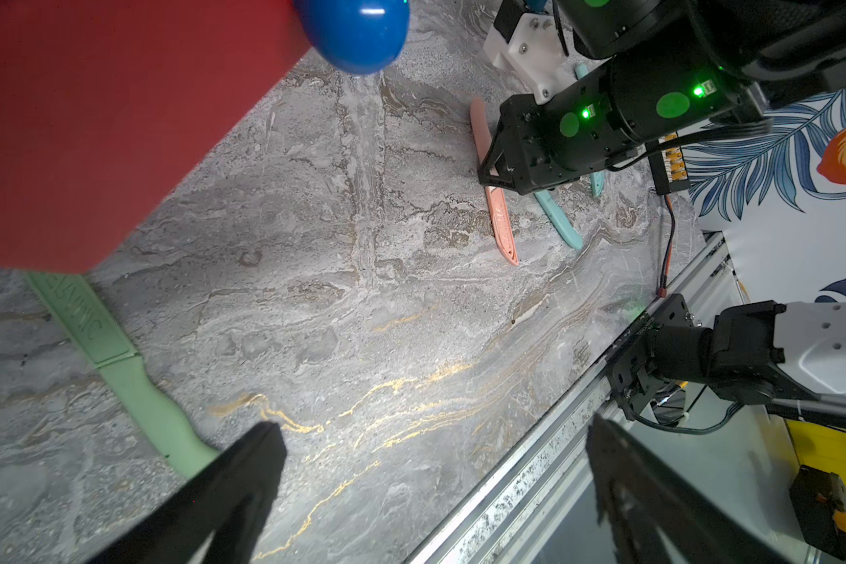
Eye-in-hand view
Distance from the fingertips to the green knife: 20.4 centimeters.
